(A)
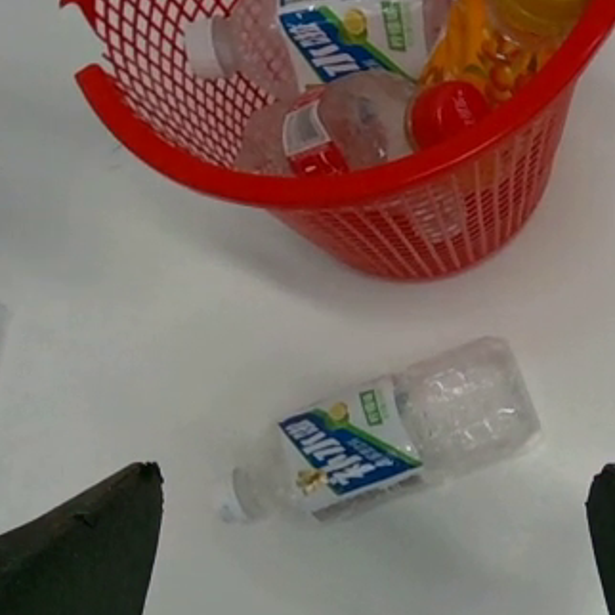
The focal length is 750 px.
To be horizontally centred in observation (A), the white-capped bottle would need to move left.
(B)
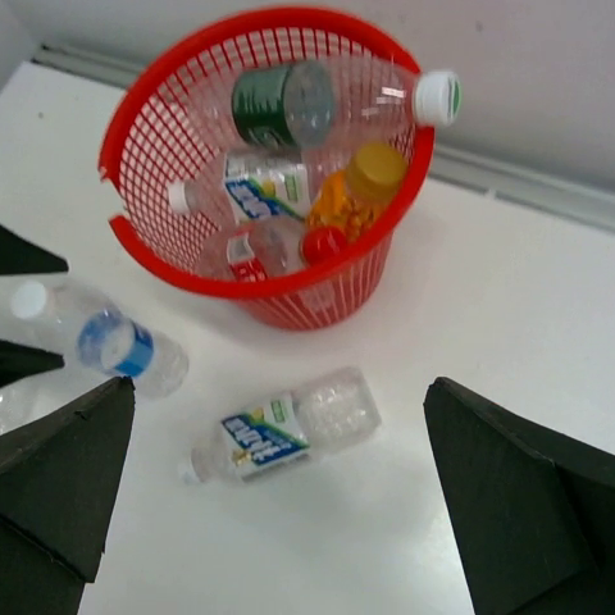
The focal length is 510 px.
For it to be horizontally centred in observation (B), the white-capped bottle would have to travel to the right.
